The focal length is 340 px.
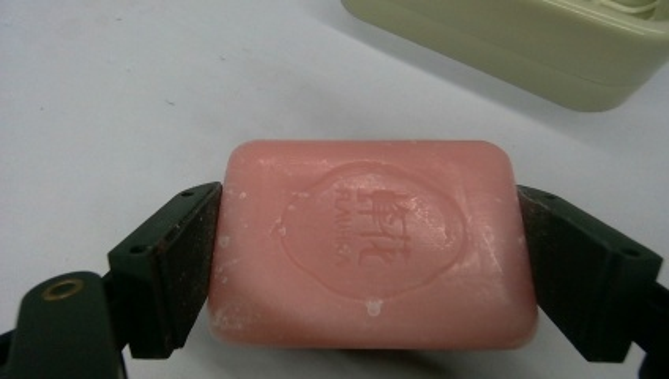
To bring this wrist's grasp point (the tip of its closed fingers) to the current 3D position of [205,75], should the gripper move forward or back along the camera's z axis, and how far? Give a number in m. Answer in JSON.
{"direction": "forward", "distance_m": 0.022}

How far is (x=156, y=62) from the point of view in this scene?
137 millimetres

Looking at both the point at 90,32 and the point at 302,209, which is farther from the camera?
the point at 90,32

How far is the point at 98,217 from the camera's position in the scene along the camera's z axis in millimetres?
113

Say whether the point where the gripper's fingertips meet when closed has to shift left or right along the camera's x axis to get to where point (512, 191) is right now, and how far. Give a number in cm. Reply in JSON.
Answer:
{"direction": "right", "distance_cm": 3.4}

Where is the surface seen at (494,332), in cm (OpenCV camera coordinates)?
(3.4, 3.0, 7.1)

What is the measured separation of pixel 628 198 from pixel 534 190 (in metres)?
0.054

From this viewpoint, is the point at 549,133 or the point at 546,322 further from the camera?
the point at 549,133

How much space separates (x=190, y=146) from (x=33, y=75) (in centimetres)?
7.6

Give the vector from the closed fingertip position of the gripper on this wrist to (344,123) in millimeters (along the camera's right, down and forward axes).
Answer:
(-5, -30, 13)

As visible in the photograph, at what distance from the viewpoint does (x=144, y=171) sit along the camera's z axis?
119 millimetres

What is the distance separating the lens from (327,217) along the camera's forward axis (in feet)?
0.261

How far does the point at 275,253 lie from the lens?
0.255 ft

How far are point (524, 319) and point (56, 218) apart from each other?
140 mm

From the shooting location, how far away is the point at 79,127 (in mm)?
127

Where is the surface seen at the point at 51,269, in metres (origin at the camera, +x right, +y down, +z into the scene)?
(-0.089, 0.025, 0.107)

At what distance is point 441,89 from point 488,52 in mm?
20

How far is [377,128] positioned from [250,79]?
0.053 metres

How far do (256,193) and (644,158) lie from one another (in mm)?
131

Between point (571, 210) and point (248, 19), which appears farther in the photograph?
point (248, 19)

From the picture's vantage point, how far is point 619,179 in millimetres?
115

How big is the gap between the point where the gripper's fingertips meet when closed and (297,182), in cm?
3.5

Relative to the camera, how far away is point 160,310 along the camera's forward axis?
6.4 cm

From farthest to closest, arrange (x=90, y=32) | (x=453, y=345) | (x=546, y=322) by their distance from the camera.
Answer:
(x=90, y=32) > (x=546, y=322) > (x=453, y=345)

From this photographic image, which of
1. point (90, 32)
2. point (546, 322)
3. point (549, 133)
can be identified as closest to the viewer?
point (546, 322)

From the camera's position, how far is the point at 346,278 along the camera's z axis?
0.075m

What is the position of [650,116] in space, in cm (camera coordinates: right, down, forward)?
(11.5, -2.7, 12.4)
